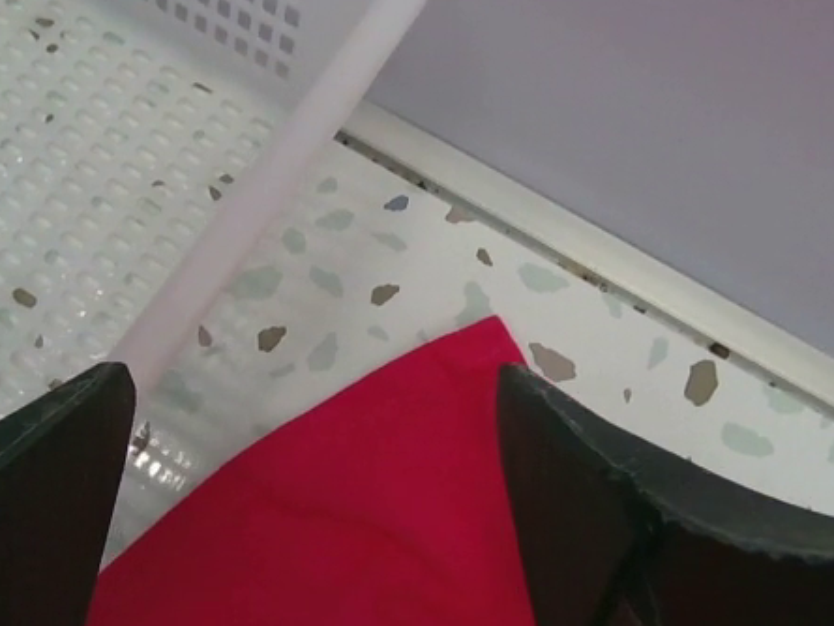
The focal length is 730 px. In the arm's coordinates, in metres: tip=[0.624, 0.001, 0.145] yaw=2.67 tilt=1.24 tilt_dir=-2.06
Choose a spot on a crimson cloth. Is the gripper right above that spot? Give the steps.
Crimson cloth: pixel (342, 566)
Spot straight below the gripper: (302, 468)
Gap right in the picture ≈ 0.015 m
Gap up in the picture ≈ -0.033 m
Picture right, in the arm's axes = (cos(yaw), sin(yaw)) = (cos(2.67), sin(2.67)) = (-0.891, 0.454)
Picture up, in the arm's axes = (-sin(yaw), cos(yaw)) = (-0.454, -0.891)
Move = gap right × picture right + gap up × picture up = 0.015 × (-0.891, 0.454) + (-0.033) × (-0.454, -0.891) = (0.002, 0.036) m
Target = tip + move = (0.624, 0.001) + (0.002, 0.036) = (0.626, 0.037) m
Distance to move = √(0.002² + 0.036²) = 0.036 m
Lined up (within 0.02 m)? 0.036 ≥ 0.02, so no
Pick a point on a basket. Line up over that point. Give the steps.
Basket: pixel (59, 42)
Spot straight below the gripper: (302, 468)
Gap right in the picture ≈ -0.114 m
Gap up in the picture ≈ 0.181 m
Picture right, in the arm's axes = (cos(yaw), sin(yaw)) = (cos(2.67), sin(2.67)) = (-0.891, 0.454)
Picture up, in the arm's axes = (-sin(yaw), cos(yaw)) = (-0.454, -0.891)
Move = gap right × picture right + gap up × picture up = -0.114 × (-0.891, 0.454) + 0.181 × (-0.454, -0.891) = (0.019, -0.213) m
Target = tip + move = (0.624, 0.001) + (0.019, -0.213) = (0.643, -0.212) m
Distance to move = √(0.019² + (-0.213)²) = 0.214 m
Lined up before moving (within 0.02 m)? 0.214 ≥ 0.02, so no
